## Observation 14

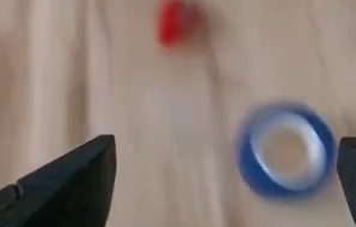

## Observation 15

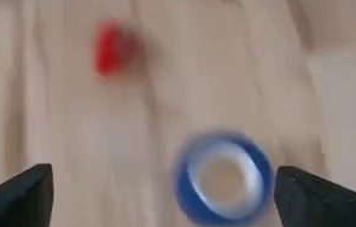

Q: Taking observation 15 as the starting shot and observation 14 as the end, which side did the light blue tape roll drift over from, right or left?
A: left
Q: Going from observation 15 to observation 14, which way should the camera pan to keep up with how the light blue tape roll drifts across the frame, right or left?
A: right
